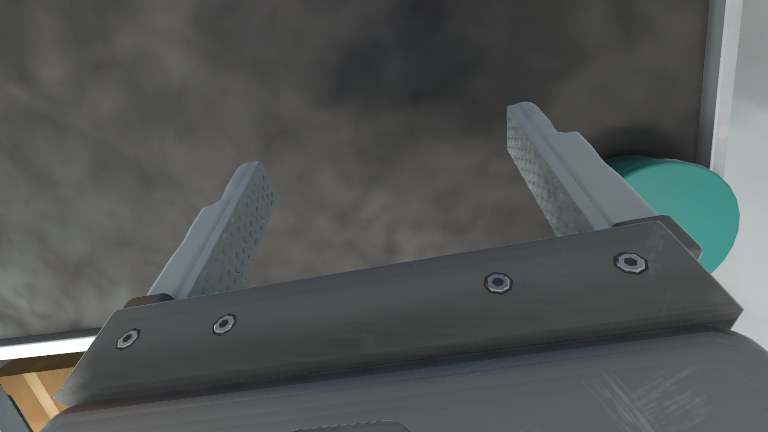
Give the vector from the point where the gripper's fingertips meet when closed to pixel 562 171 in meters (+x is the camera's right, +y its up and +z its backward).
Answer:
(0.050, -0.014, 0.052)

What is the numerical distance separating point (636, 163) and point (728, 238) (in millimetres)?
63

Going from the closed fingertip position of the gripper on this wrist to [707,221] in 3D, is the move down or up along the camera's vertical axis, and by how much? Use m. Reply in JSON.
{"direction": "down", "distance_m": 0.029}

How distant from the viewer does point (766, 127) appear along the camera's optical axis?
1.636ft

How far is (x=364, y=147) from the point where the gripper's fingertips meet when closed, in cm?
8.1

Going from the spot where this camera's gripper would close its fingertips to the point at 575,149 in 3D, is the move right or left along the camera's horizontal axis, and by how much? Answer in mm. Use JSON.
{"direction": "right", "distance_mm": 57}

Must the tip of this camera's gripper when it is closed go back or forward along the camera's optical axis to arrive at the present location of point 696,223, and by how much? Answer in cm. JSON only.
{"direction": "forward", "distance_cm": 3.5}

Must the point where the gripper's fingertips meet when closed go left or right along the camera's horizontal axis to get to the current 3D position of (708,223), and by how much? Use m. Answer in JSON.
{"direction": "right", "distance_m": 0.171}

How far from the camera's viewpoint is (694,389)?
4.1 cm

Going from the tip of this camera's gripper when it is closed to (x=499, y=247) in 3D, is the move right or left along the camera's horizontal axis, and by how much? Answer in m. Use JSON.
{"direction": "right", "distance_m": 0.022}

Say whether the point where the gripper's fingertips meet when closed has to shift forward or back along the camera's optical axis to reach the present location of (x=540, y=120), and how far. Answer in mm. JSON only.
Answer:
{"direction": "back", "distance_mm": 29}

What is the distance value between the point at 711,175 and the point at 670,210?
0.080 feet

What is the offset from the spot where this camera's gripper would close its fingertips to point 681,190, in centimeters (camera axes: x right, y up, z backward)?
(15.4, -1.3, -3.1)

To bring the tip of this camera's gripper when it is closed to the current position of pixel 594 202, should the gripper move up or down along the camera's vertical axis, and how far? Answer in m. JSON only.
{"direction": "down", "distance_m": 0.023}

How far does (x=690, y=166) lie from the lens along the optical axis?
17.8 centimetres

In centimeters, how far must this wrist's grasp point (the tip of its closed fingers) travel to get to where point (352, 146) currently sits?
8.3

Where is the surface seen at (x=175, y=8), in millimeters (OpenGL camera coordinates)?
(-125, 124, -212)

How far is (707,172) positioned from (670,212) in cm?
2.5

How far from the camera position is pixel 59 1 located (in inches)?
8.50

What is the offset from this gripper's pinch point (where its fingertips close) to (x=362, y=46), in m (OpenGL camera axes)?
(-0.012, 0.075, -0.059)
